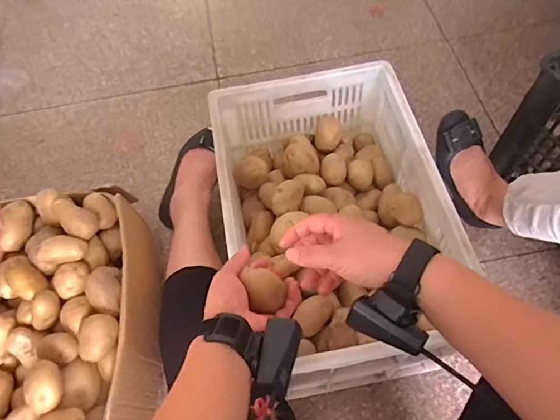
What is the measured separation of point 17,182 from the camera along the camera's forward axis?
3.420 feet

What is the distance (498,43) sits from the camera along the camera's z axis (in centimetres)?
117.6

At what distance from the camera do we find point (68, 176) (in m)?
1.028

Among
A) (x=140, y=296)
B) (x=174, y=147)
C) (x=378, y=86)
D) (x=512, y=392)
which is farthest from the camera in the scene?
(x=174, y=147)

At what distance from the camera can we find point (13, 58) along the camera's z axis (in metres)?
1.252

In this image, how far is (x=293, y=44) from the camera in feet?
3.966

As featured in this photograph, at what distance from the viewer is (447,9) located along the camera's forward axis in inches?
49.59

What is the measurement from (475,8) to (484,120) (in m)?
0.421

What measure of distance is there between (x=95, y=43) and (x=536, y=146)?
1.150 meters

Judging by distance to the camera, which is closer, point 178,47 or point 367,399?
point 367,399

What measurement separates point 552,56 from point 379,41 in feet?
1.845

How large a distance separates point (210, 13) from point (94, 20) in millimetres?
348

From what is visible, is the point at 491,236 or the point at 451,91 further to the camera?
the point at 451,91

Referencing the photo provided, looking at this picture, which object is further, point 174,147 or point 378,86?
point 174,147

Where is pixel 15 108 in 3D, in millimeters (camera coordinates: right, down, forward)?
(-688, -263, 1156)

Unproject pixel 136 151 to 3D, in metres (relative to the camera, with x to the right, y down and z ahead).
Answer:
(-0.341, -0.140, 1.057)

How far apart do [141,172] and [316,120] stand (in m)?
0.439

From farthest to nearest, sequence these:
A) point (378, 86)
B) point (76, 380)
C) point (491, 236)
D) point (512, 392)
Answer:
point (491, 236), point (378, 86), point (76, 380), point (512, 392)

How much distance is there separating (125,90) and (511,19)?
1060mm

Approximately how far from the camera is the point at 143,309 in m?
0.689

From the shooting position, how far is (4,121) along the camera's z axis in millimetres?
1135

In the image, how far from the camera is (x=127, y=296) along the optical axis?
659 millimetres

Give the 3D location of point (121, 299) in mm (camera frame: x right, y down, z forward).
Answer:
(-233, 132, 652)
